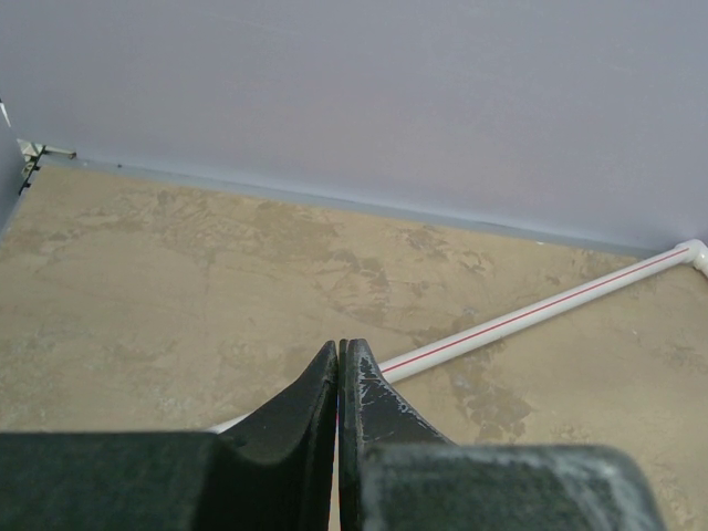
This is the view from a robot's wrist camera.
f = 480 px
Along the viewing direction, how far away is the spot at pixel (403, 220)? Close to 0.681 m.
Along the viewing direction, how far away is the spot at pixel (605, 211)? Close to 0.703 m.
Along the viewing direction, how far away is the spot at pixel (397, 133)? Close to 0.590 m.
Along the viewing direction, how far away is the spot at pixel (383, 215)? Close to 0.680 m.
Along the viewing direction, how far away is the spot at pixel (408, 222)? Close to 0.681 m.
